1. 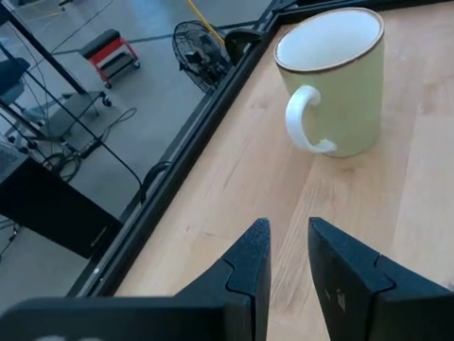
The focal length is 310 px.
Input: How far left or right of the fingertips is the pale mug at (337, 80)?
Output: Roughly 53 millimeters to the right for the pale mug at (337, 80).
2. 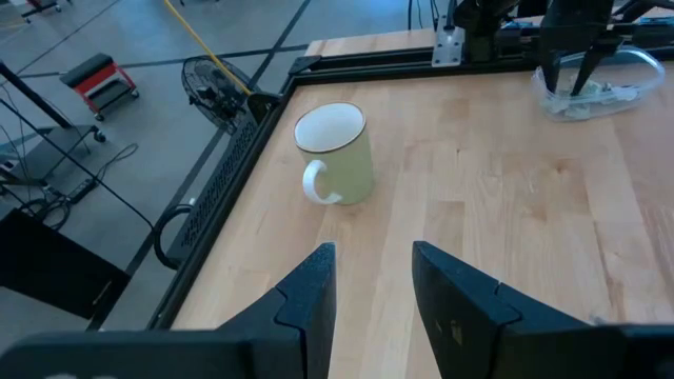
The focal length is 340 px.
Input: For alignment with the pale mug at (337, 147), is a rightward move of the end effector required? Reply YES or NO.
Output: NO
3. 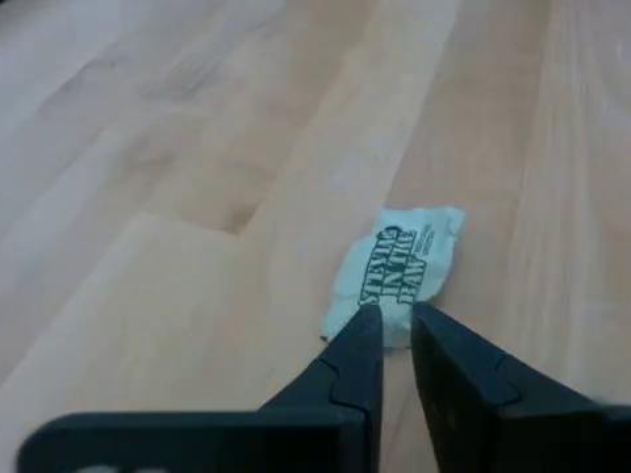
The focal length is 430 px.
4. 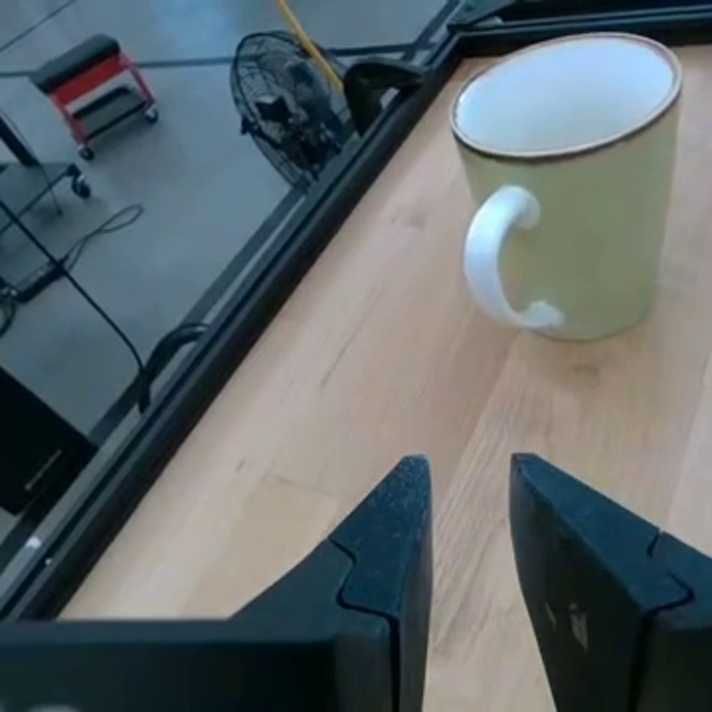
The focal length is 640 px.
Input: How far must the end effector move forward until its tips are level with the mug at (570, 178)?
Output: The mug at (570, 178): 158 millimeters.
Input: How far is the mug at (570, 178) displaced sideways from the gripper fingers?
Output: Just about 53 millimeters to the right.
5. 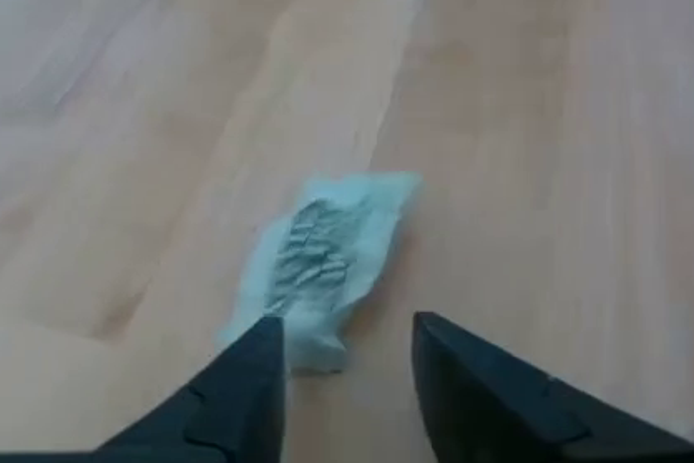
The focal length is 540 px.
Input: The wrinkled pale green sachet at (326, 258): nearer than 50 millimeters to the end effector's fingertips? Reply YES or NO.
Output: YES
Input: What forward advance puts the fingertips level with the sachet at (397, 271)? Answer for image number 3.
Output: 28 millimeters from the fingertips.
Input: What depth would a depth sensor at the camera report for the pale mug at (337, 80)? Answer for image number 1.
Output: It's 245 millimeters away.
